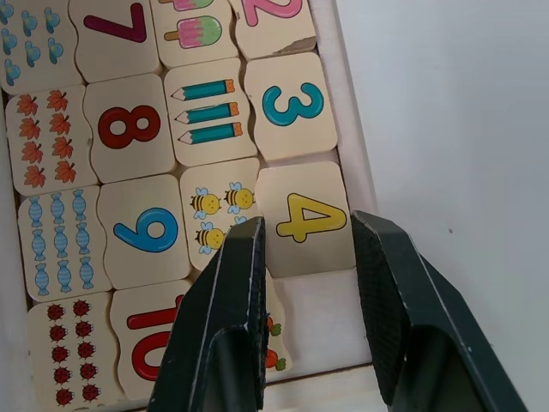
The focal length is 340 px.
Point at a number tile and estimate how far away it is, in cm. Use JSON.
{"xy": [286, 90], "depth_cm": 11.5}
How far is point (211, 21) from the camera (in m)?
0.12
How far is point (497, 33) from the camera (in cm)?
12.0
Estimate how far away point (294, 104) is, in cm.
11.5
